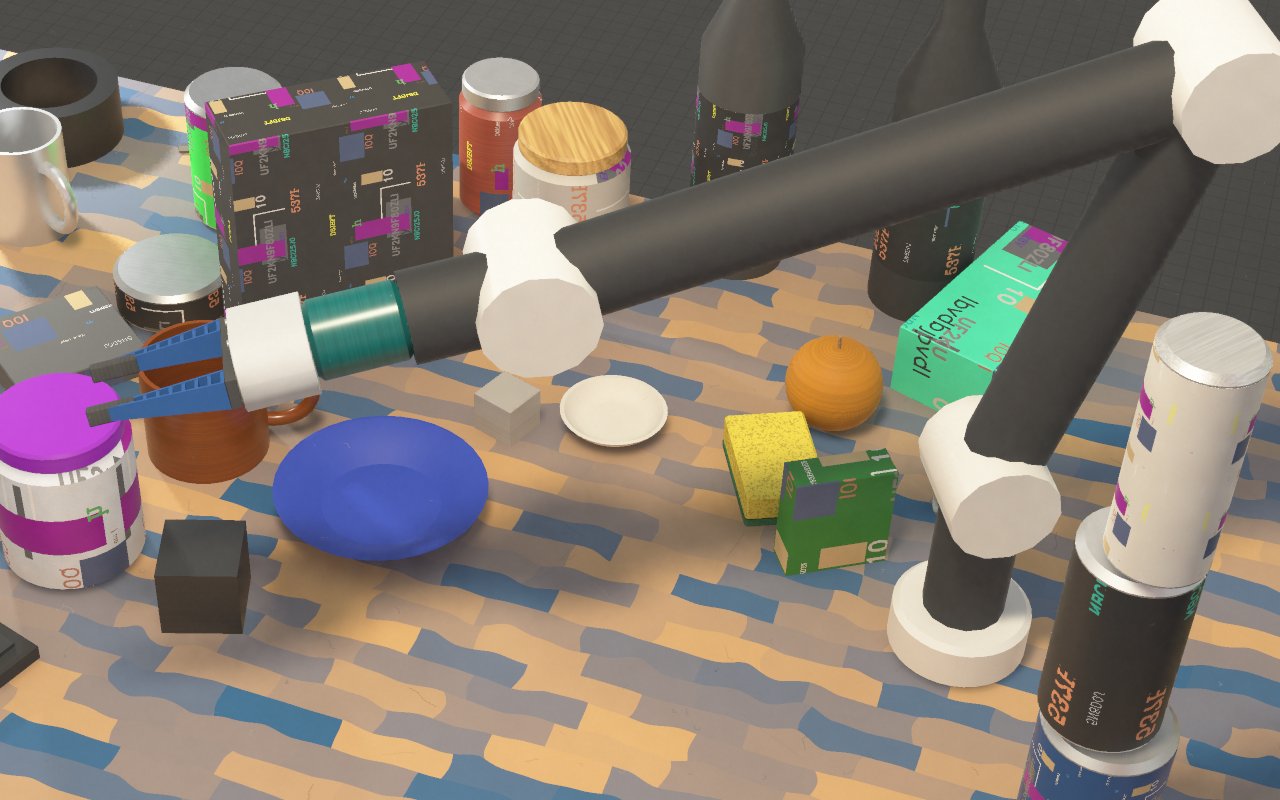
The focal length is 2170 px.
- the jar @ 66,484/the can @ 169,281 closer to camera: jar
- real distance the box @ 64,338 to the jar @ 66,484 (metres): 0.24
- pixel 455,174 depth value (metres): 1.76
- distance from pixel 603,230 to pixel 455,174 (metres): 0.63
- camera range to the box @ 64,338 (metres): 1.54
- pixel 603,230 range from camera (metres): 1.15
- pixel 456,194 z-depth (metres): 1.74
